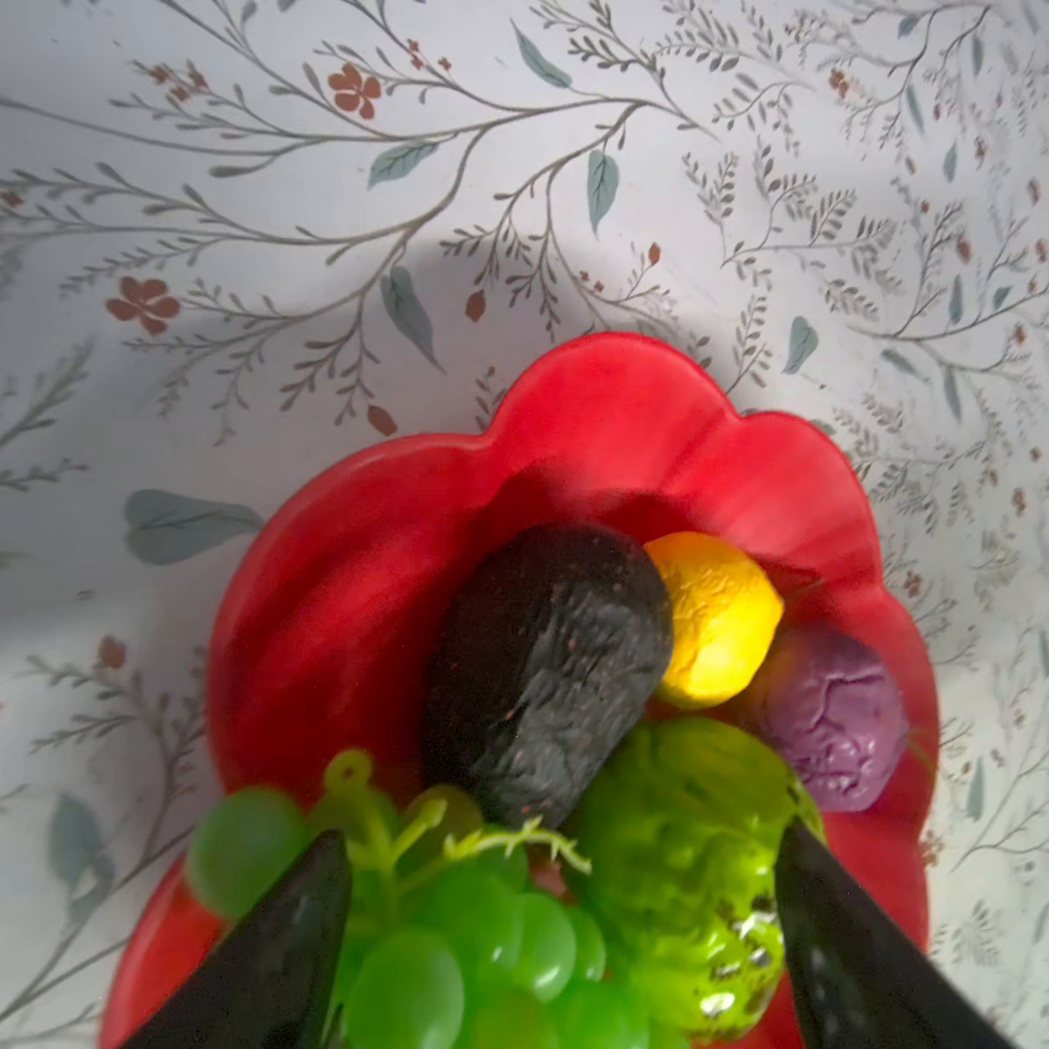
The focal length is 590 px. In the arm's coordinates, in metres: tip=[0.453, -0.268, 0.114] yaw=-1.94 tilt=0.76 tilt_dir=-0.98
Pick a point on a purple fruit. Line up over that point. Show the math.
Purple fruit: pixel (817, 705)
Where the gripper would land: (483, 811)
Error right in the picture ≈ 0.115 m
Error up in the picture ≈ 0.009 m
Picture right, in the arm's axes = (cos(yaw), sin(yaw)) = (cos(-1.94), sin(-1.94)) = (-0.361, -0.933)
Picture up, in the arm's axes = (-sin(yaw), cos(yaw)) = (0.933, -0.361)
Move = error right · picture right + error up · picture up = 0.115 · (-0.361, -0.933) + 0.009 · (0.933, -0.361) = (-0.033, -0.111) m
New position = tip + move = (0.453, -0.268) + (-0.033, -0.111) = (0.420, -0.379) m
Length of the move = √((-0.033)² + (-0.111)²) = 0.116 m
Lined up already (within 0.02 m)? 0.116 ≥ 0.02, so no
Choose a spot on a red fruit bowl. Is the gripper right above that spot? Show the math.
Red fruit bowl: pixel (620, 442)
Where the gripper would land: (483, 811)
Error right in the picture ≈ 0.054 m
Error up in the picture ≈ 0.084 m
Picture right, in the arm's axes = (cos(yaw), sin(yaw)) = (cos(-1.94), sin(-1.94)) = (-0.361, -0.933)
Picture up, in the arm's axes = (-sin(yaw), cos(yaw)) = (0.933, -0.361)
Move = error right · picture right + error up · picture up = 0.054 · (-0.361, -0.933) + 0.084 · (0.933, -0.361) = (0.059, -0.081) m
New position = tip + move = (0.453, -0.268) + (0.059, -0.081) = (0.512, -0.349) m
Length of the move = √(0.059² + (-0.081)²) = 0.100 m
Lined up (within 0.02 m)? 0.100 ≥ 0.02, so no
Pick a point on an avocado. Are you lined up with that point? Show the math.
Avocado: pixel (550, 661)
Where the gripper would land: (483, 811)
Error right in the picture ≈ 0.020 m
Error up in the picture ≈ 0.026 m
Picture right, in the arm's axes = (cos(yaw), sin(yaw)) = (cos(-1.94), sin(-1.94)) = (-0.361, -0.933)
Picture up, in the arm's axes = (-sin(yaw), cos(yaw)) = (0.933, -0.361)
Move = error right · picture right + error up · picture up = 0.020 · (-0.361, -0.933) + 0.026 · (0.933, -0.361) = (0.017, -0.028) m
New position = tip + move = (0.453, -0.268) + (0.017, -0.028) = (0.470, -0.296) m
Length of the move = √(0.017² + (-0.028)²) = 0.033 m
Lined up (within 0.02 m)? 0.033 ≥ 0.02, so no
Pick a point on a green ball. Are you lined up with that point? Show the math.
Green ball: pixel (253, 836)
Where the gripper would land: (483, 811)
Error right in the picture ≈ -0.042 m
Error up in the picture ≈ 0.003 m
Picture right, in the arm's axes = (cos(yaw), sin(yaw)) = (cos(-1.94), sin(-1.94)) = (-0.361, -0.933)
Picture up, in the arm's axes = (-sin(yaw), cos(yaw)) = (0.933, -0.361)
Move = error right · picture right + error up · picture up = -0.042 · (-0.361, -0.933) + 0.003 · (0.933, -0.361) = (0.018, 0.038) m
New position = tip + move = (0.453, -0.268) + (0.018, 0.038) = (0.471, -0.230) m
Length of the move = √(0.018² + 0.038²) = 0.042 m
Lined up (within 0.02 m)? 0.042 ≥ 0.02, so no
